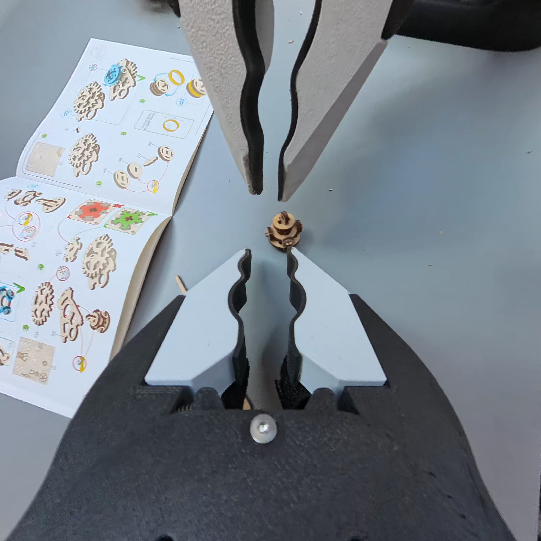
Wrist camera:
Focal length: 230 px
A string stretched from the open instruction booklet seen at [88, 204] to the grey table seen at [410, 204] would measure 24.5cm.
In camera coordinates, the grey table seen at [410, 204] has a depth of 17.2cm.
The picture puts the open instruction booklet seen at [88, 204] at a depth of 17.4cm.
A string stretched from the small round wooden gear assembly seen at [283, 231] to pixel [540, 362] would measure 18.4cm.
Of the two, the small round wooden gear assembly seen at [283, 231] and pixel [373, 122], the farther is pixel [373, 122].
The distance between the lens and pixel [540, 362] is 14.5cm.
